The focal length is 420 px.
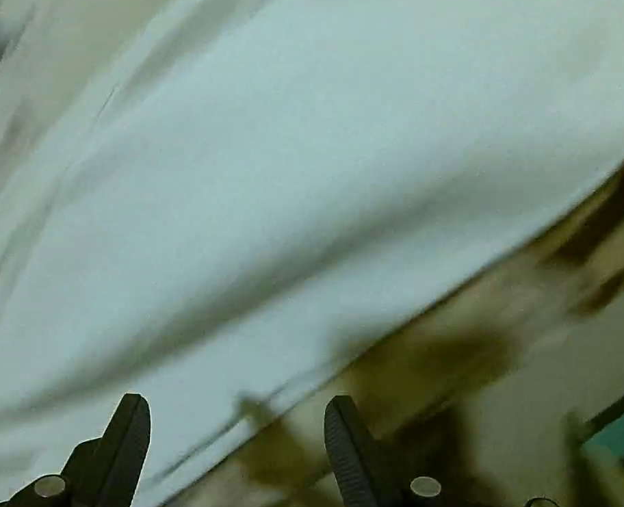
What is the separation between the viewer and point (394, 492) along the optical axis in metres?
0.070

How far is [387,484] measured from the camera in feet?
0.237

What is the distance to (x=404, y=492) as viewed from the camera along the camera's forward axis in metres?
0.069

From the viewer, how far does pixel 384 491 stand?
0.070m
